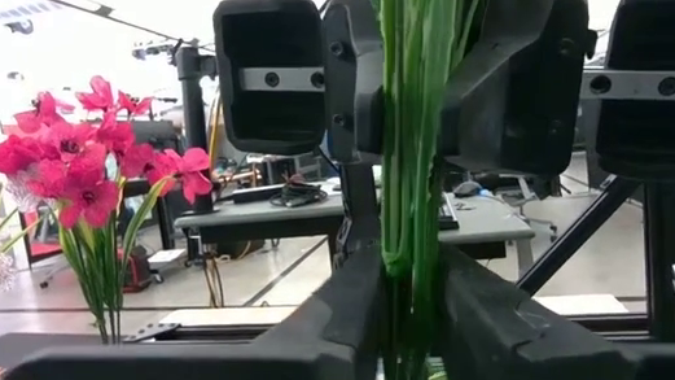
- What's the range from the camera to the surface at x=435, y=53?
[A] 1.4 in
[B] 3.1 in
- B
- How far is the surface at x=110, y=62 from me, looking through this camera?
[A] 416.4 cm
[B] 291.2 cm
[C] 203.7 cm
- A
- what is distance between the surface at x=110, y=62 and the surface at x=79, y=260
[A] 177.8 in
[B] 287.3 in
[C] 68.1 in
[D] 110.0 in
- A
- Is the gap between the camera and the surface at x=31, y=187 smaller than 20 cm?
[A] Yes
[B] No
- B
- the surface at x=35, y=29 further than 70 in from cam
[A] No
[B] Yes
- B
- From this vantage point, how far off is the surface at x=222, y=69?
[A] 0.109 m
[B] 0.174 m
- B
